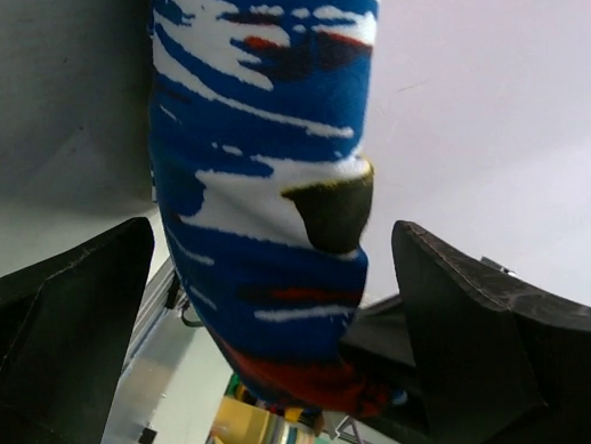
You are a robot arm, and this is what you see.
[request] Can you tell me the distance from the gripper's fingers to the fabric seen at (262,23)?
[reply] 0.071 m
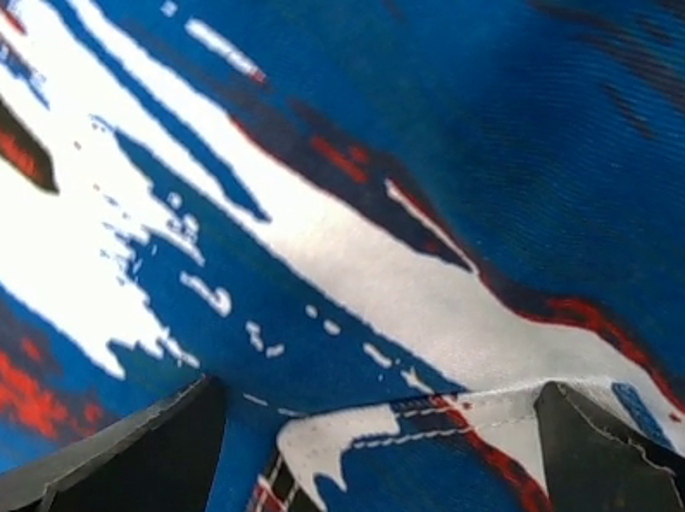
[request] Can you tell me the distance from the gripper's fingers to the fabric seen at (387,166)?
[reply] 0.051 m
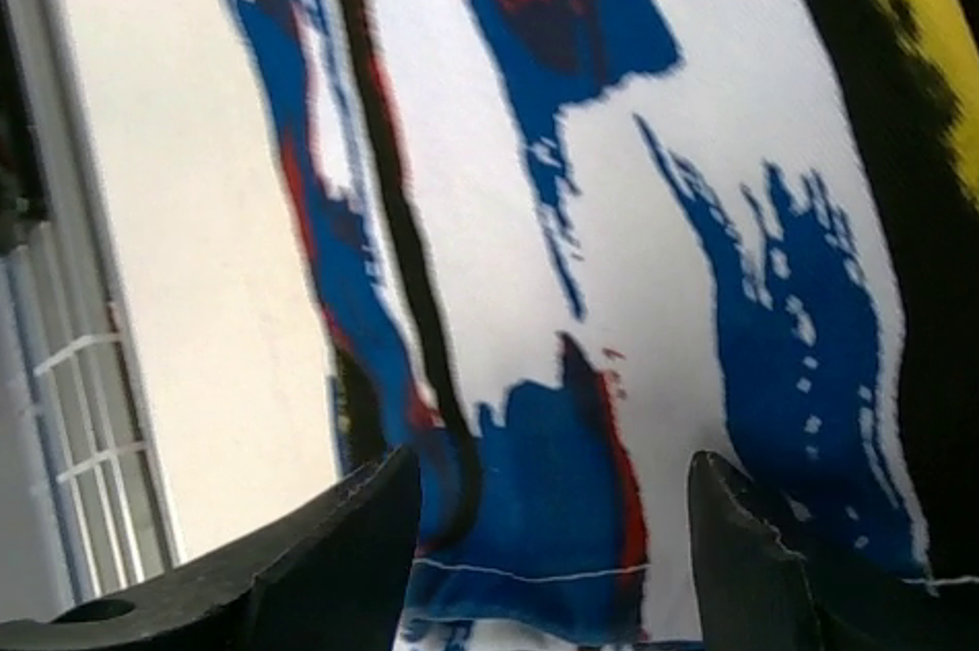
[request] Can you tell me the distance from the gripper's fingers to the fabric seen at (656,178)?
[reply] 0.054 m
